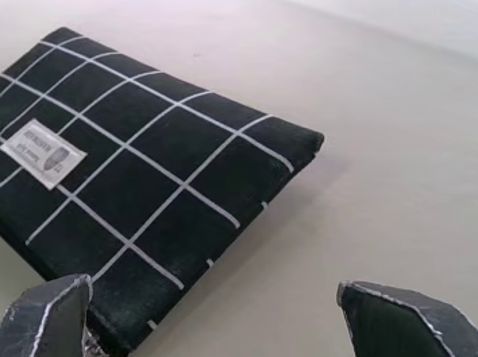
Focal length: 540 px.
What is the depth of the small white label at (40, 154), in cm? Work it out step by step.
True span ≈ 2.5 cm
Opposite edges: (27, 170), (57, 135)
Span in the image = sqrt((57 - 27)^2 + (170 - 135)^2) = 46 px
Depth = focal length * true span / span in the image = 540 * 2.5 / 46 = 29.3 cm
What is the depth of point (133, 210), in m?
0.238
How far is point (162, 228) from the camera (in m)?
0.228
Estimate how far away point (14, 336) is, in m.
0.071
